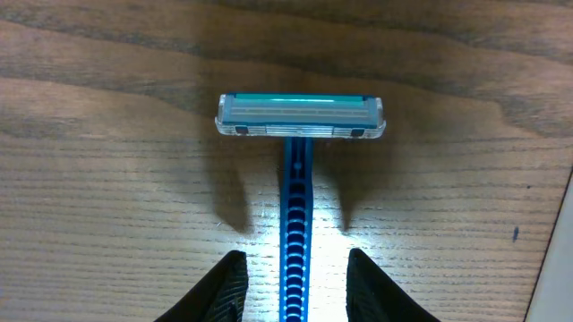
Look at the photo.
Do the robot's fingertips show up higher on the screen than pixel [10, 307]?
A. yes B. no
A
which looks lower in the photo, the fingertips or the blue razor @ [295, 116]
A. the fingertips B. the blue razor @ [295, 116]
A
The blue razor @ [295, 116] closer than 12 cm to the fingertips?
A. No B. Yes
B
